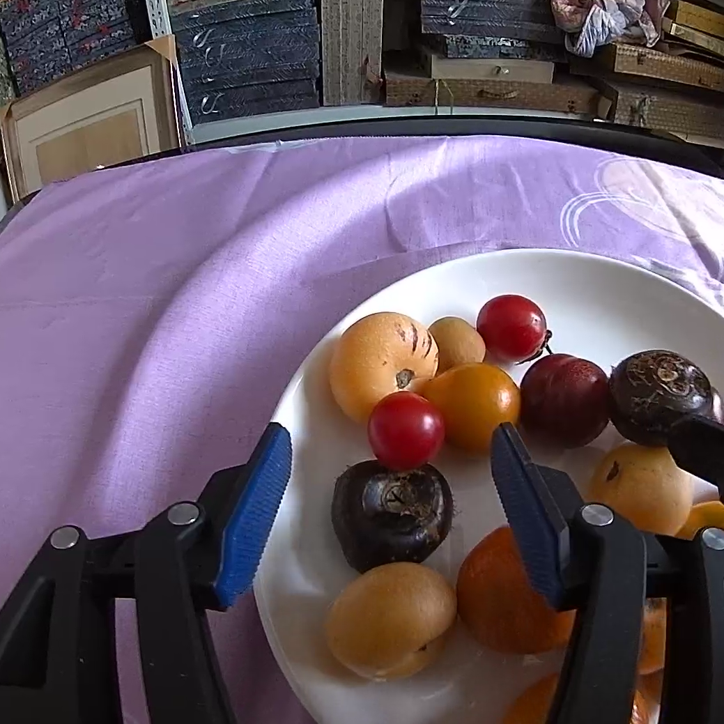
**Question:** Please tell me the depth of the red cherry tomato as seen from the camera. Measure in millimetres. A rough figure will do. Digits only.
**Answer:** 139

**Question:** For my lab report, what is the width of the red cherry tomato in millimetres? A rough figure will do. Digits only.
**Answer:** 26

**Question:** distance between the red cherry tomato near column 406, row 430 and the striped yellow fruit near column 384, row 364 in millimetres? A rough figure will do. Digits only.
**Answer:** 30

